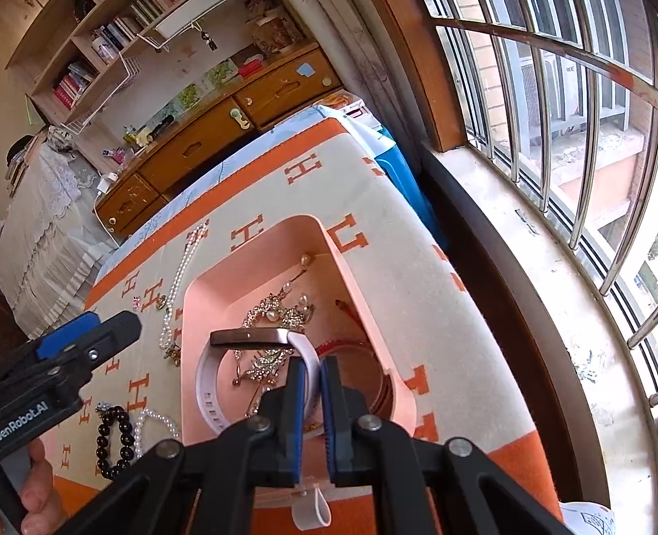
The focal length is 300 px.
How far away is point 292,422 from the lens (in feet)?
0.257

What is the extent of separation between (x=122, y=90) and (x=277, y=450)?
160.5cm

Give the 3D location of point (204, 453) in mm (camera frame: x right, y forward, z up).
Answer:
(-34, 64, -51)

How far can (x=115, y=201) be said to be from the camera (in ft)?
3.309

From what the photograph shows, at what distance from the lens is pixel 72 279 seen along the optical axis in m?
1.120

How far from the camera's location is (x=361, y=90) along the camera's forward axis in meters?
0.880

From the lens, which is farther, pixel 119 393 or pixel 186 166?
pixel 186 166

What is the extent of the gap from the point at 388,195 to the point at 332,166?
0.328 ft

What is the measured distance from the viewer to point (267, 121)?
93.5 centimetres

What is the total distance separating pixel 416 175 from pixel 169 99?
4.238ft

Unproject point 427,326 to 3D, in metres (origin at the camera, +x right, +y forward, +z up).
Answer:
(0.059, 0.168, -0.035)

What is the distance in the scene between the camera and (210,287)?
0.237 m

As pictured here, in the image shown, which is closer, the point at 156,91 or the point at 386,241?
the point at 386,241

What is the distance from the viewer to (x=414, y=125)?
0.918m

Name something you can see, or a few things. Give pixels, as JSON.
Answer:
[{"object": "smartwatch", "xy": [257, 355]}]

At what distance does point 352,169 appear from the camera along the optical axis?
301 millimetres

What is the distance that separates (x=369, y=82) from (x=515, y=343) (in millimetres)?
916

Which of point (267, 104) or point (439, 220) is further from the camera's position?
point (439, 220)
